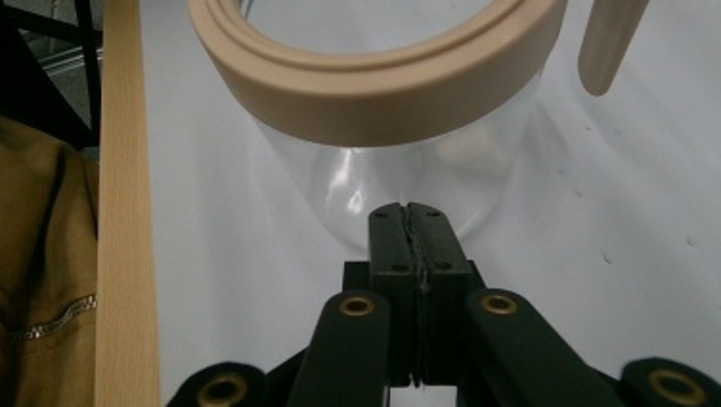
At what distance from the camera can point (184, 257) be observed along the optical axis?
0.546ft

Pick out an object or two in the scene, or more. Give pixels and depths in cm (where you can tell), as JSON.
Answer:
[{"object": "beige clasp", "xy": [612, 27], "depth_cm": 11.7}, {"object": "beige ring", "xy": [385, 85]}]

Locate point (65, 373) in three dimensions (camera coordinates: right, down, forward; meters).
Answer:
(-0.126, 0.073, 0.179)

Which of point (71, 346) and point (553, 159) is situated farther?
point (71, 346)

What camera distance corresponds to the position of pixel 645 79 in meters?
0.166

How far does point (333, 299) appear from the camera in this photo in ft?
0.237

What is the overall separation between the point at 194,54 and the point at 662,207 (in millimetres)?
219

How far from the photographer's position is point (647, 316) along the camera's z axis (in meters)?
0.130

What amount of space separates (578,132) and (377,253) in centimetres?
11.9

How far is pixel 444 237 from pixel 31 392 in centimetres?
20.0

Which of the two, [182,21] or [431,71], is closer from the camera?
[431,71]

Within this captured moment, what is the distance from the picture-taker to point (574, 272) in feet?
0.456

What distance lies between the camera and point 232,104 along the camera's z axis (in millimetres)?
197

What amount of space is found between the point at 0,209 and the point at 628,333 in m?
0.259

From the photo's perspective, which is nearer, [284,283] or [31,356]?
[284,283]

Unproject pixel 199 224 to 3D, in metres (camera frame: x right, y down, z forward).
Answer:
(-0.066, 0.009, 0.172)

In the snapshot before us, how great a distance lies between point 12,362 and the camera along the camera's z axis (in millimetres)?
185

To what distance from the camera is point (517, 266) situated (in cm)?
14.3
